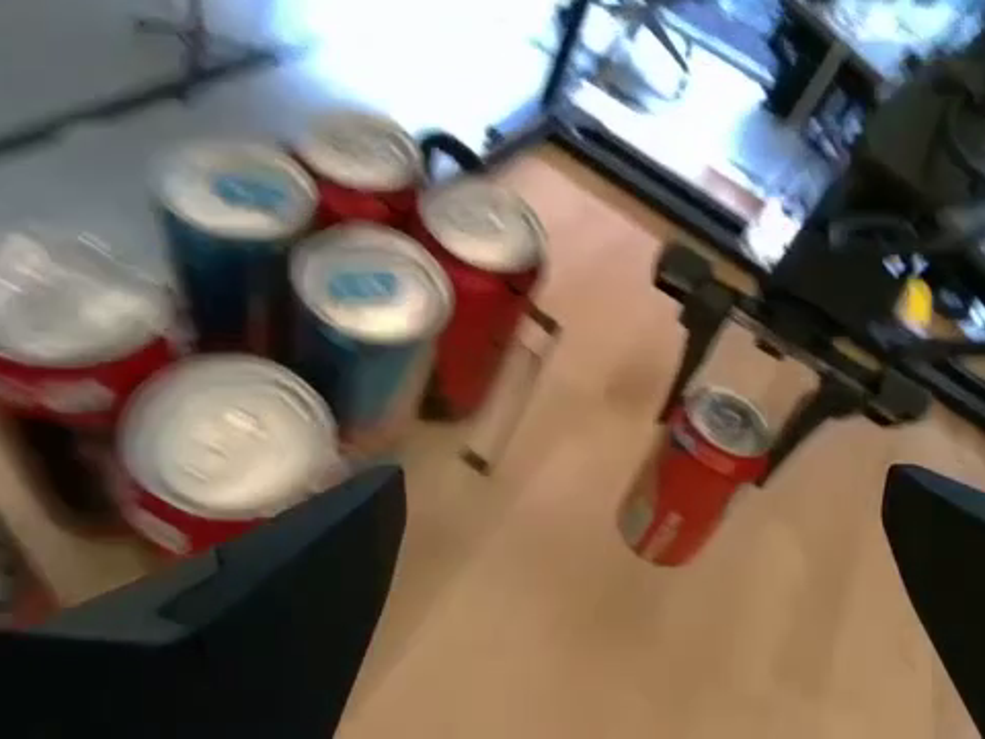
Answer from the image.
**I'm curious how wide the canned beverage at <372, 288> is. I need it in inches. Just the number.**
1.9

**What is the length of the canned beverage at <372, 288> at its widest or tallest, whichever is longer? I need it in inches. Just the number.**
3.6

